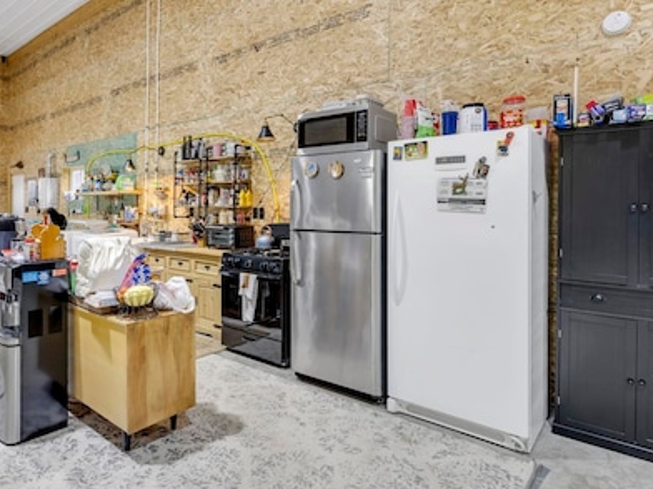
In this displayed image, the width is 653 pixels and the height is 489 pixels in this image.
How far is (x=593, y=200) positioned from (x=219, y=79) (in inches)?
162

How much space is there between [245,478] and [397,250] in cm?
169

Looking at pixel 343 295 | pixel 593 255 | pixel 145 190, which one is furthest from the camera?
pixel 145 190

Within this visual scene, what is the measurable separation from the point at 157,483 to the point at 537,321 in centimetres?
236

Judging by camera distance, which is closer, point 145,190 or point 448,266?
point 448,266

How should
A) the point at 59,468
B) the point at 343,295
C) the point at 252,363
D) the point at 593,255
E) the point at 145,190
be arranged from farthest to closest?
the point at 145,190
the point at 252,363
the point at 343,295
the point at 593,255
the point at 59,468

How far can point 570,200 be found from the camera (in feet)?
9.67

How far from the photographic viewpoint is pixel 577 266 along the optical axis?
9.70 feet

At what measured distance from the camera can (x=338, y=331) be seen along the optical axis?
137 inches

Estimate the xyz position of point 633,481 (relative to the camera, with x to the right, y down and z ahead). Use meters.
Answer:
(1.54, 1.20, 2.64)

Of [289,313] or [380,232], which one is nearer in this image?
[380,232]

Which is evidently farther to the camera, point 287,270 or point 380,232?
point 287,270

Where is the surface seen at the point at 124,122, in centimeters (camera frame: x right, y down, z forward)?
(-318, -192, 654)

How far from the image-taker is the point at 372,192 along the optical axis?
3265mm

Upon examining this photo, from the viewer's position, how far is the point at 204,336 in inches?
188

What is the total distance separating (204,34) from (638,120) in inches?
183

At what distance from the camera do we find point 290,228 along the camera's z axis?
3687 mm

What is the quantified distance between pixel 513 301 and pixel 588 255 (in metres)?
0.55

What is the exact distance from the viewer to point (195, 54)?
214 inches

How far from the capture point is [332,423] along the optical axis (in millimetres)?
3073

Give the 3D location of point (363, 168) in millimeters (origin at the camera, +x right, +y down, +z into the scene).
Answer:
(252, -560, 3281)

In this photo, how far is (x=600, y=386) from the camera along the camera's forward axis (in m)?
2.94

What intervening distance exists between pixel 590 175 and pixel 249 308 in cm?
277
